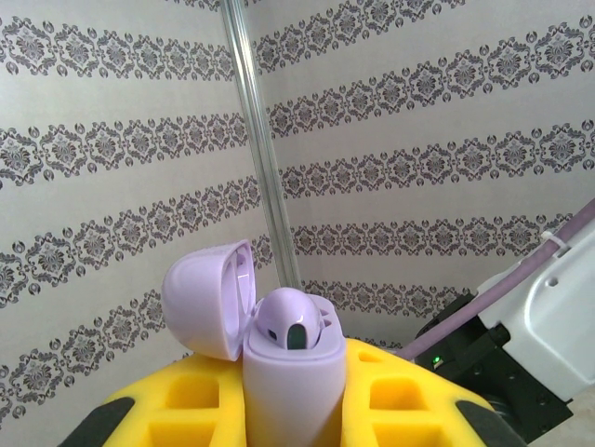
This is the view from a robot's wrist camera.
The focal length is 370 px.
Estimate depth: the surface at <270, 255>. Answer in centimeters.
84.2
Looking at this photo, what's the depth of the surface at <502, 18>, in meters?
0.523
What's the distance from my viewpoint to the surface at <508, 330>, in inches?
7.7
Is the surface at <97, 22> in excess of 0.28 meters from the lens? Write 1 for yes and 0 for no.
1
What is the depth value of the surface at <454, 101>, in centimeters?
58.7
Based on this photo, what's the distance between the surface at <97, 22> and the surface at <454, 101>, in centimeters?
56.3
